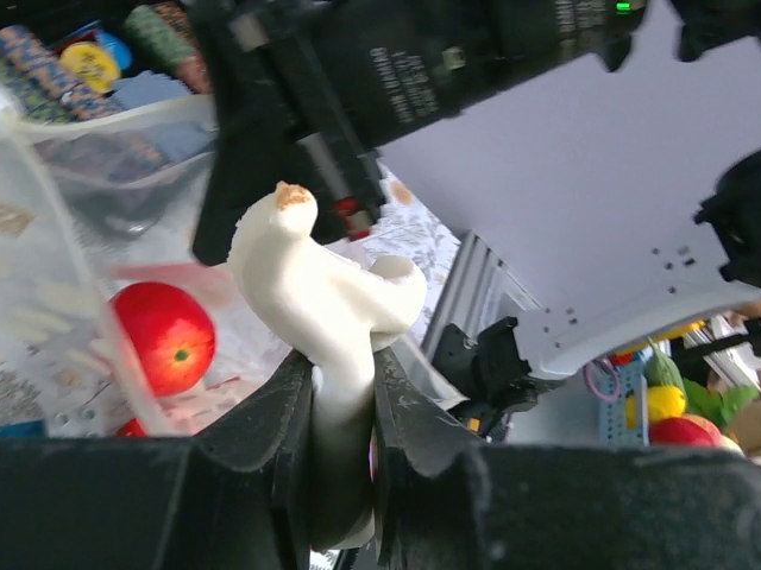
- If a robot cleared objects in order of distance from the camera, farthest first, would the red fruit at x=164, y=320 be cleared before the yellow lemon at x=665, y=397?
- no
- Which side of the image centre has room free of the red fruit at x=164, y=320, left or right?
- right
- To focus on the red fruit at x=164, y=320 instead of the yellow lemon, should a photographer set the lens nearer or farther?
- nearer
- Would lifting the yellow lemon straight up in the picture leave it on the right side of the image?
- yes
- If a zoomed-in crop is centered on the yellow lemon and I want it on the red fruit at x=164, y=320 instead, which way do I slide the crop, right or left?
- left
